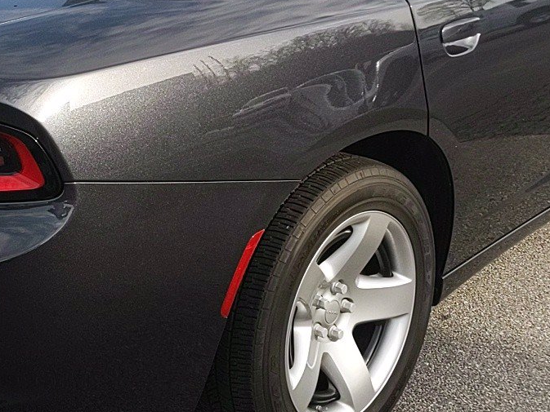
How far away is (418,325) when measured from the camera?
2.83 metres

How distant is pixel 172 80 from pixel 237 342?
60cm

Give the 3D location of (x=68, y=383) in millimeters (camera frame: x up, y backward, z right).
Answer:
(-337, -2033, -393)

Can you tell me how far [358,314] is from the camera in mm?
2681

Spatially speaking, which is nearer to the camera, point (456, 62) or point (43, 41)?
point (43, 41)

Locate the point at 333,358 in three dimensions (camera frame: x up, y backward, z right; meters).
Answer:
(-0.37, -2.62, 0.14)

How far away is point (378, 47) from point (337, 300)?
2.00 feet

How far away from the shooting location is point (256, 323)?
7.54 feet

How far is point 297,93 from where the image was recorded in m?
2.27

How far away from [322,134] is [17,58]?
27.7 inches

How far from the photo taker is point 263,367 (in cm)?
235

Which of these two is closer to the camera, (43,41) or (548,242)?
(43,41)

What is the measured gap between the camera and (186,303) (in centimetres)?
214

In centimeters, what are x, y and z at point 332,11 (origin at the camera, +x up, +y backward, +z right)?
(43, -240, 12)

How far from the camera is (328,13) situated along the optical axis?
94.0 inches

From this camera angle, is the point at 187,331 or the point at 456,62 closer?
the point at 187,331

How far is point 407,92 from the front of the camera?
255 centimetres

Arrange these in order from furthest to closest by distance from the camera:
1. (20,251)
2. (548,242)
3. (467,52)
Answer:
(548,242) → (467,52) → (20,251)

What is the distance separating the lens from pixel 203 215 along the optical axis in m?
2.11

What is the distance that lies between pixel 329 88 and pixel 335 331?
62 centimetres

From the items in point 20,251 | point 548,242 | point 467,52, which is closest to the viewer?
point 20,251

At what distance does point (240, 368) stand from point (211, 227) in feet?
1.22

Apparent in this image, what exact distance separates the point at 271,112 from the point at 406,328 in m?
0.84
